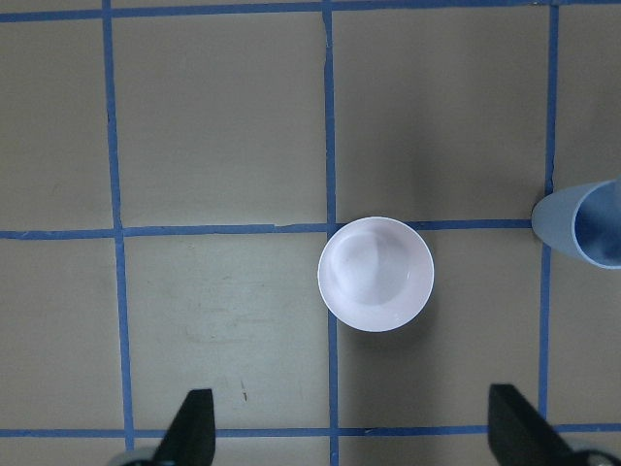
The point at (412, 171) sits 49.5 cm from the camera.
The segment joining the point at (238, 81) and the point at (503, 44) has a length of 28.8 cm.
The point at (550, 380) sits 51.4 cm from the camera.
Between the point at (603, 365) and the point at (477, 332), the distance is 14.9 cm.
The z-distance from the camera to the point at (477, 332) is 51.0 cm.
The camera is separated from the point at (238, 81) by 49.0 cm.
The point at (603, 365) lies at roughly 51.1 cm from the camera.
